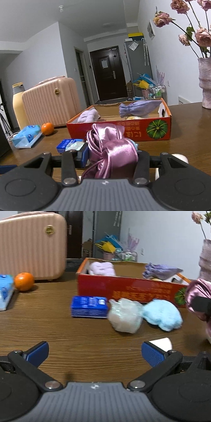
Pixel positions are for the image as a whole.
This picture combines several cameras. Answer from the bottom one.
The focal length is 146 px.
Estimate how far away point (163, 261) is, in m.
1.321
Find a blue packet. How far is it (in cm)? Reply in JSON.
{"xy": [89, 306], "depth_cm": 28.8}
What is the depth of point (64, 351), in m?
0.213
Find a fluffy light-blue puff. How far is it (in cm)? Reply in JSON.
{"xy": [162, 316], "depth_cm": 26.6}
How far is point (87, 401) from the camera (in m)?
0.049
